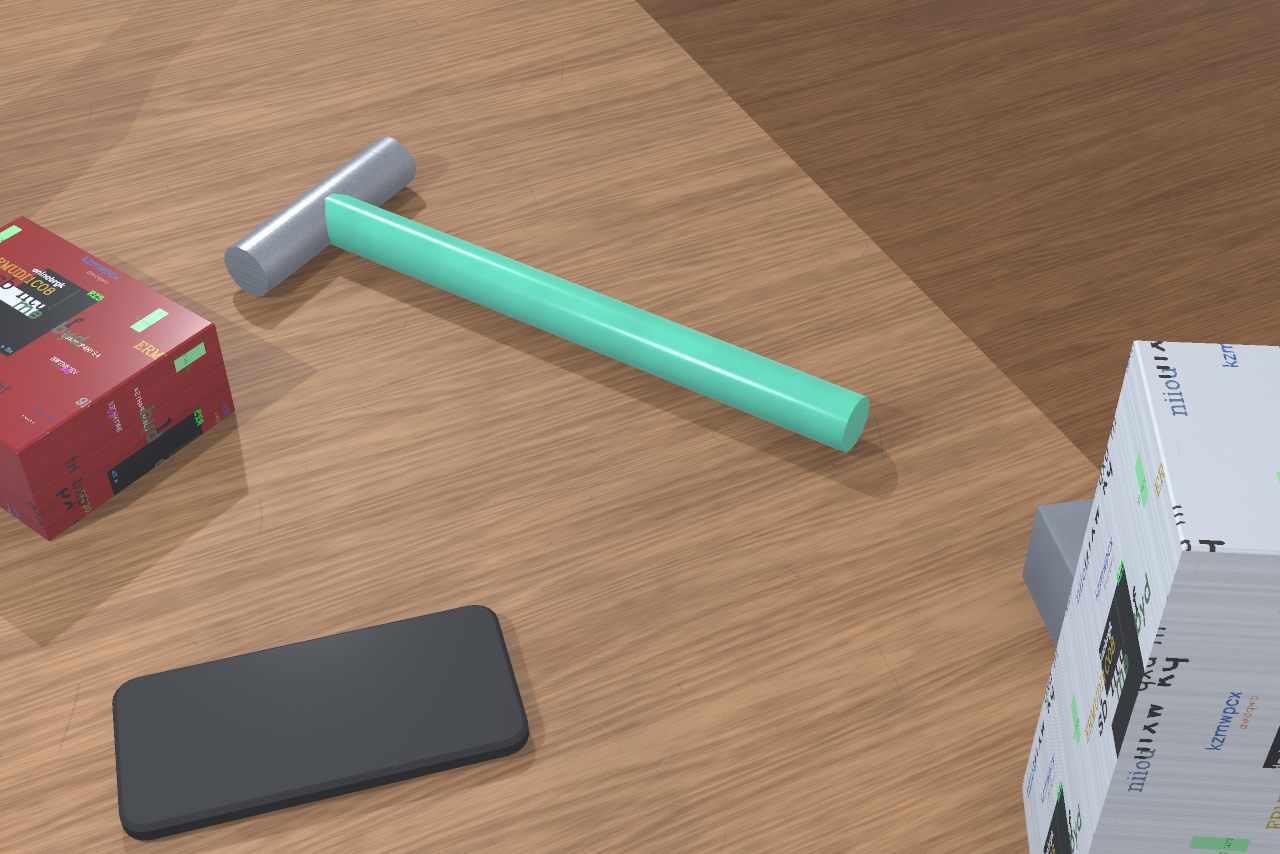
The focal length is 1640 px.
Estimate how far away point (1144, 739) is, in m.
0.42
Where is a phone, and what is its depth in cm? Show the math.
Position in the image: (313, 721)
Opposite edges: (116, 765), (513, 671)
Span in the image = √((513 - 116)² + (765 - 671)²) = 408 px
True span ≈ 14.0 cm
Depth = focal length · true span / span in the image = 1640 · 14.0 / 408 = 56.3 cm
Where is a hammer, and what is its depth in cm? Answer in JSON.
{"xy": [531, 297], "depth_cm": 73.4}
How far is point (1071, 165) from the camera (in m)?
2.45
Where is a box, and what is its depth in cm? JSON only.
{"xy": [92, 379], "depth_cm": 65.2}
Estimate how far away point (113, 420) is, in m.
0.65
